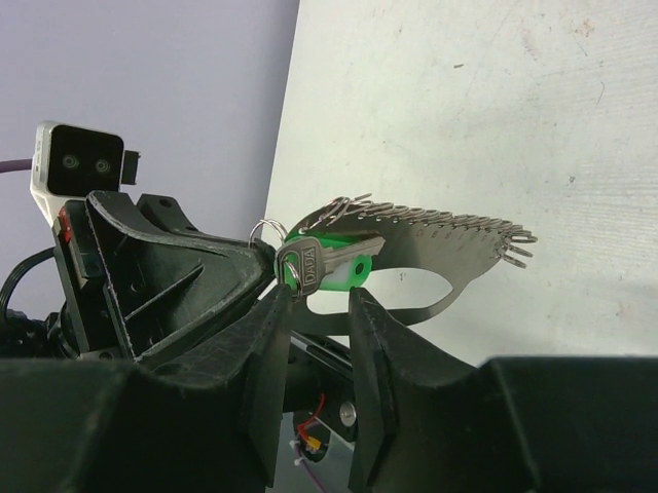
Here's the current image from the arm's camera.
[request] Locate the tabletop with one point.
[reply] <463, 103>
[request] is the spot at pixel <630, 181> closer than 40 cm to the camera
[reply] yes
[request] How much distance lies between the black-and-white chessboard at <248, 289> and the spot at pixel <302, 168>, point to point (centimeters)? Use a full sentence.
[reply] I don't see the black-and-white chessboard anywhere in the frame.
